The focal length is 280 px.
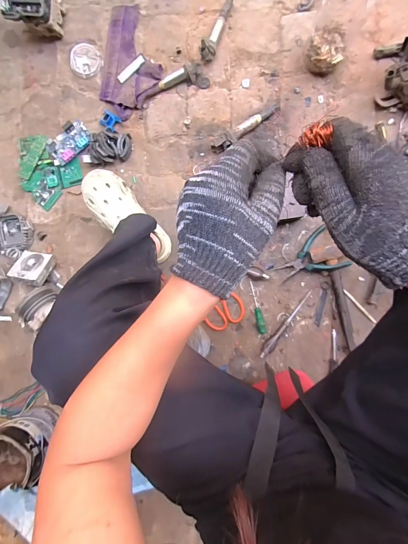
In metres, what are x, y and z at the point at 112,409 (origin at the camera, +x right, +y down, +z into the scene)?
(-0.080, 0.121, 0.250)

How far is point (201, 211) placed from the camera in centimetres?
21.4

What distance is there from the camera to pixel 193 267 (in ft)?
0.737

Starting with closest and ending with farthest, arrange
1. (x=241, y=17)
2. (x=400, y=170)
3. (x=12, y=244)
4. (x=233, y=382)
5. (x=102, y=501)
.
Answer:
(x=400, y=170) < (x=102, y=501) < (x=233, y=382) < (x=241, y=17) < (x=12, y=244)

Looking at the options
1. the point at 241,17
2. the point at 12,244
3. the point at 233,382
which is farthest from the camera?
the point at 12,244

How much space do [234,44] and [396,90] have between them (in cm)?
39.7

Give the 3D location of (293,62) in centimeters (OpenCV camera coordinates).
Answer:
(22.0, -51.3, 69.7)

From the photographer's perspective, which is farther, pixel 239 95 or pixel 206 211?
pixel 239 95

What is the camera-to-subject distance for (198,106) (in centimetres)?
73.7

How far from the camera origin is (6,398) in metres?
0.865

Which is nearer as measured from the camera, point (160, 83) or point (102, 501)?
point (102, 501)

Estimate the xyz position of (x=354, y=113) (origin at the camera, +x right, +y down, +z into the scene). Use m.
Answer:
(0.371, -0.391, 0.701)

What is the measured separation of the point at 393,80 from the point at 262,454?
0.798 m

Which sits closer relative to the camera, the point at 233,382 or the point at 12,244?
the point at 233,382

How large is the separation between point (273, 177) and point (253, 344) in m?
0.608

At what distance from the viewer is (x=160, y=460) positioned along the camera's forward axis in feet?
1.194

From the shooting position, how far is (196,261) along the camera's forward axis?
0.732 feet

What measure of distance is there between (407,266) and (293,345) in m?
0.591

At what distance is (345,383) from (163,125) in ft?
2.353

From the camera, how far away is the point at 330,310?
0.739m

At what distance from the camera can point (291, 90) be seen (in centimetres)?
70.2

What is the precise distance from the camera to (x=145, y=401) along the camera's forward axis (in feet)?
0.855

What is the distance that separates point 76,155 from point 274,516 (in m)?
0.856
